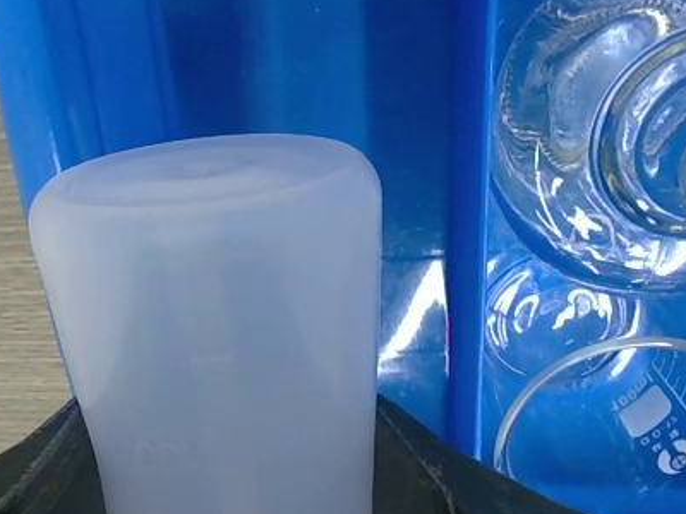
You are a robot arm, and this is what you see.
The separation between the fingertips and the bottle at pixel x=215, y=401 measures 0.05 metres.
